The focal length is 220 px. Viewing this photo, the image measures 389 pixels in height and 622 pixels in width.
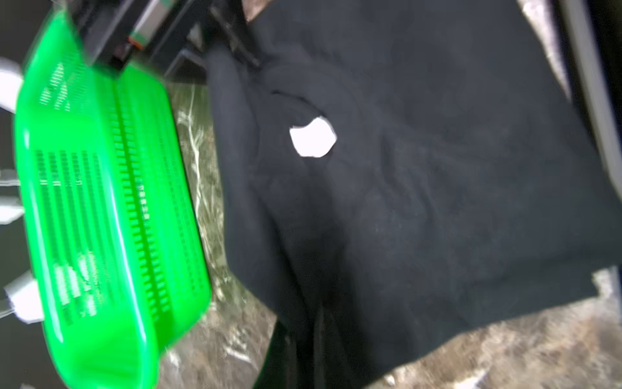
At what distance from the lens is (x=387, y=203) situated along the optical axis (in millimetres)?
146

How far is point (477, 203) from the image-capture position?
130 millimetres

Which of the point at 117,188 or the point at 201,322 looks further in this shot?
the point at 201,322

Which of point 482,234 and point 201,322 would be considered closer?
point 482,234

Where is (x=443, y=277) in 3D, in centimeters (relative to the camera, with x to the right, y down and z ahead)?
(9.0, 5.4, 14.3)

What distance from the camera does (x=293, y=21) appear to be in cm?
15.9

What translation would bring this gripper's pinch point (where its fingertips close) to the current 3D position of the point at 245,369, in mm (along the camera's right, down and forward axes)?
(-73, 150, 163)

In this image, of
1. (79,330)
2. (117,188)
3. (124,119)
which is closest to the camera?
(117,188)

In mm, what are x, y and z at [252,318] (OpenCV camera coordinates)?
(-63, 138, 251)

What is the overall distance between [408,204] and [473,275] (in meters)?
0.060

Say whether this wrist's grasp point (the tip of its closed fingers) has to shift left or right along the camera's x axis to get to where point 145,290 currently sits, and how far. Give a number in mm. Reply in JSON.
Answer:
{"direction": "left", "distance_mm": 143}

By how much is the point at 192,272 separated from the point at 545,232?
0.305 meters

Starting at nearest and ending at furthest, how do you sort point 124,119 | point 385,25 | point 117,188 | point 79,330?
1. point 385,25
2. point 117,188
3. point 124,119
4. point 79,330

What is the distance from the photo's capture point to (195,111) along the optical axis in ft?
0.921

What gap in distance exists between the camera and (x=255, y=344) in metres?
0.250

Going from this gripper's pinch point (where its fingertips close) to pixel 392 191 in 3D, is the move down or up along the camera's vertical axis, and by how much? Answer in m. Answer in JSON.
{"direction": "up", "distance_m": 0.050}

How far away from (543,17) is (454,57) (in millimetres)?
55

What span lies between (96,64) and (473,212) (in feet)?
0.727

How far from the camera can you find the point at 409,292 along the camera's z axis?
14.7 centimetres

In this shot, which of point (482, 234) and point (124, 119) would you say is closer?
point (482, 234)

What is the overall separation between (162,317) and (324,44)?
10.30 inches

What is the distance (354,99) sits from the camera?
15.3cm

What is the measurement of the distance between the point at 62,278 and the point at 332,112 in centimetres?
35.7

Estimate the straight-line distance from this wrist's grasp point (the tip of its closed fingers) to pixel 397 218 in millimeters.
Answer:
84

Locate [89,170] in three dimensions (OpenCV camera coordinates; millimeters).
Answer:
(-296, -25, 295)

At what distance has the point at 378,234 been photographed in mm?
147

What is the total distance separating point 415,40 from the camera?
0.138m
